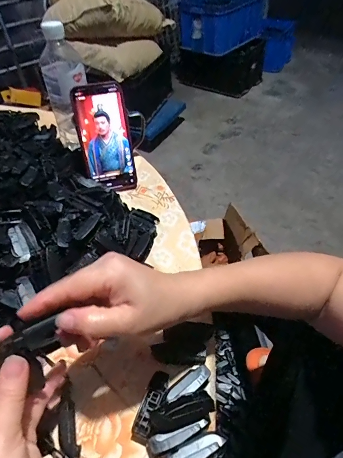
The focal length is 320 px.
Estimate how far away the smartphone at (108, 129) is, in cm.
49.3
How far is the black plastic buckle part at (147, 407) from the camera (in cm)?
29.5
